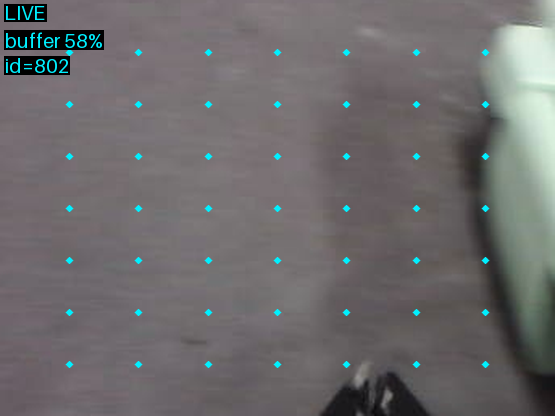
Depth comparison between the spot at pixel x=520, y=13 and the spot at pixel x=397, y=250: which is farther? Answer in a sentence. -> The spot at pixel x=520, y=13 is farther.
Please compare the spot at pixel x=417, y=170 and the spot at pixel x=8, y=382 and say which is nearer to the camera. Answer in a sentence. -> That would be the spot at pixel x=8, y=382.
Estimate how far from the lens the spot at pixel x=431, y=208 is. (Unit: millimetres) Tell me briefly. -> 324 mm, roughly.
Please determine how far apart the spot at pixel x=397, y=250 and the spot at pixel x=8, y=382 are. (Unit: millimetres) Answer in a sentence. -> The distance is about 150 mm.
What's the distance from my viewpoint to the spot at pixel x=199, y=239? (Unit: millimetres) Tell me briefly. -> Close to 302 mm.
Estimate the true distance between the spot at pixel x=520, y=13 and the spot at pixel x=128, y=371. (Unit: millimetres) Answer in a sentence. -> I get 379 mm.
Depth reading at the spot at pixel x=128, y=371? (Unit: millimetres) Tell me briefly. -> Estimated at 250 mm.
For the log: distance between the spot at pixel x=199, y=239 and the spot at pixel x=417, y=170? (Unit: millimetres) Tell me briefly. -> Approximately 112 mm.
